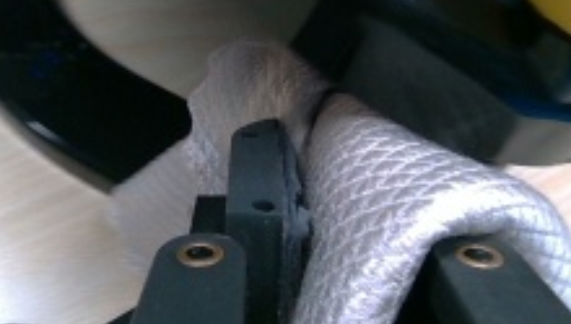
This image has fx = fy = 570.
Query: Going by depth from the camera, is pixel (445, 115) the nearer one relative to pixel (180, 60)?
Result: Yes
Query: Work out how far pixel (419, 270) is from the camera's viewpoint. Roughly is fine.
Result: Around 8 centimetres
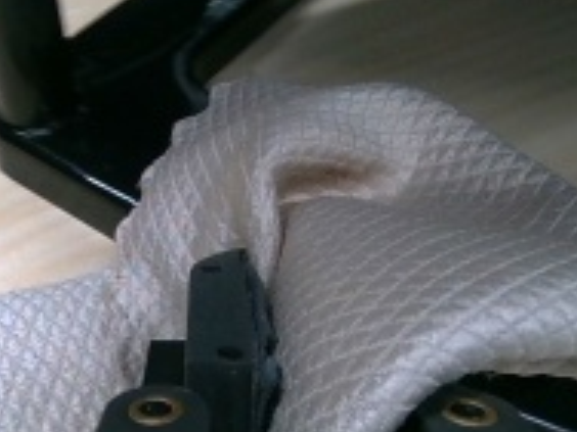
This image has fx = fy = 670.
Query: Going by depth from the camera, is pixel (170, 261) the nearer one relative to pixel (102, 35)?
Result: Yes
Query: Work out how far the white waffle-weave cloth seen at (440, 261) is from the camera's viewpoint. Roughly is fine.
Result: Around 8 centimetres
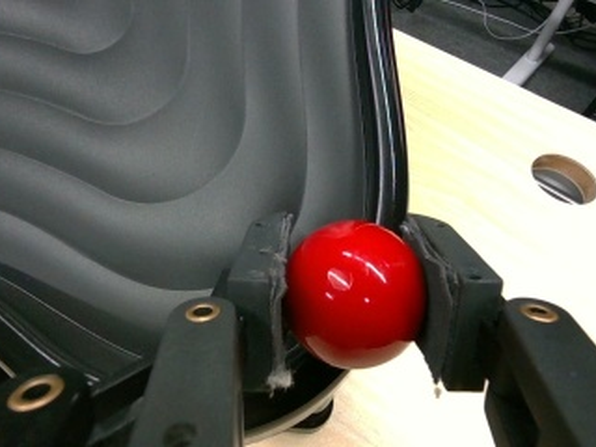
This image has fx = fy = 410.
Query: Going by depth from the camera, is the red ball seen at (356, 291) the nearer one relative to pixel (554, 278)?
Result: Yes
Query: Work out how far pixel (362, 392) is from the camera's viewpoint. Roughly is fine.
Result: Around 21 centimetres
